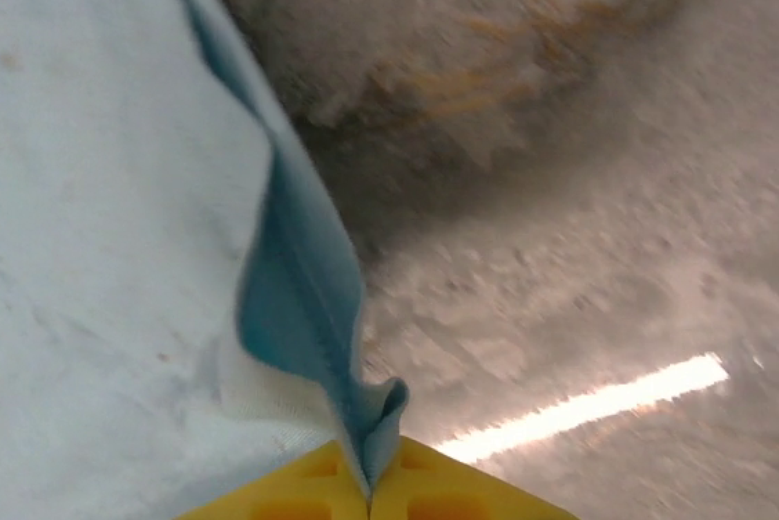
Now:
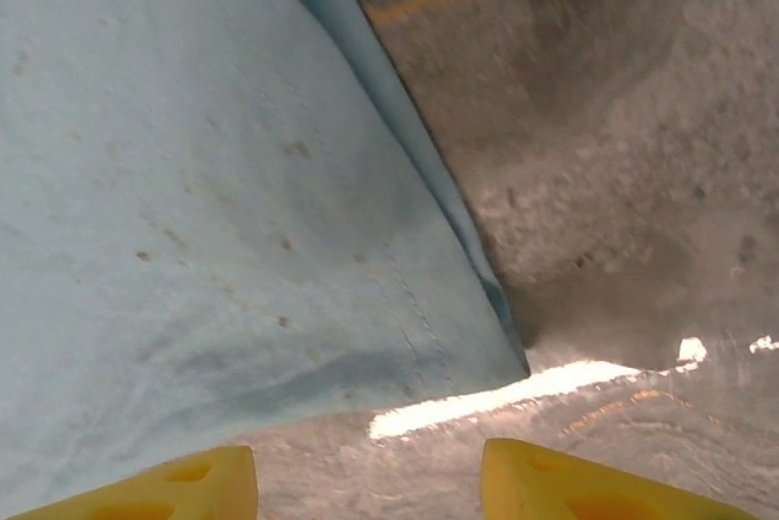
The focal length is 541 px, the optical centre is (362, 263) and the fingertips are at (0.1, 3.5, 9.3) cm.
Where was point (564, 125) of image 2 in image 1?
[554, 197]
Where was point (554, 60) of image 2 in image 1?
[541, 150]
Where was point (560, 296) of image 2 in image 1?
[566, 332]
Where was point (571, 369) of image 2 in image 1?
[581, 392]
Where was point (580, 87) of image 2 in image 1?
[564, 169]
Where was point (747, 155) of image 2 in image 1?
[698, 214]
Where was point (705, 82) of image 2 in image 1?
[658, 161]
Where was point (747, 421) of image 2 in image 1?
[731, 424]
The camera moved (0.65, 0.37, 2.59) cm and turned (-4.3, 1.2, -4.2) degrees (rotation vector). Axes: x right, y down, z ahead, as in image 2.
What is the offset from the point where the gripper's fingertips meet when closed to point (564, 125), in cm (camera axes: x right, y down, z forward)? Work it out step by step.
Match in image 1: (554, 197)
Lens distortion: small
Corrected for the turn = (554, 197) rotated by (4.3, -1.2, 4.2) degrees = (549, 170)
Disparity in y = 170 - 125 = 45 px
Pixels from centre = 170 - 263 = -93 px
Depth = (focal length × move down - pixels from centre × move ahead) / disparity = (541 × 0.37 - (-93) × 2.59) / 45 = (200.17 - (-240.87)) / 45 = 441.04 / 45 = 9.8 cm
Right of the camera = (x - centre x) × depth / focal length = (564 - 362) × 9.8 / 541 = 3.7 cm
Down from the camera = (y - centre y) × depth / focal length = (125 - 263) × 9.8 / 541 = -2.5 cm
From the fingertips = (right, down, depth) - fingertips = (3.7, -2.5, 9.8) - (0.1, 3.5, 9.3) = (3.6, -6.0, 0.5) cm
If I closed now, would that point be between the fingertips? no
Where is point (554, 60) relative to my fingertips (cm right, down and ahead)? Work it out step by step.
Match in image 1: (541, 150)
Lens distortion: small
Corrected for the turn = (541, 150) rotated by (4.3, -1.2, 4.2) degrees = (541, 121)
Disparity in y = 121 - 60 = 61 px
Pixels from centre = 121 - 263 = -142 px
Depth = (focal length × move down - pixels from centre × move ahead) / disparity = (541 × 0.37 - (-142) × 2.59) / 61 = (200.17 - (-367.78)) / 61 = 567.95 / 61 = 9.3 cm
Right of the camera = (x - centre x) × depth / focal length = (554 - 362) × 9.3 / 541 = 3.3 cm
Down from the camera = (y - centre y) × depth / focal length = (60 - 263) × 9.3 / 541 = -3.5 cm
From the fingertips = (right, down, depth) - fingertips = (3.3, -3.5, 9.3) - (0.1, 3.5, 9.3) = (3.2, -7.0, 0.0) cm
If I closed now, would that point be between the fingertips? no
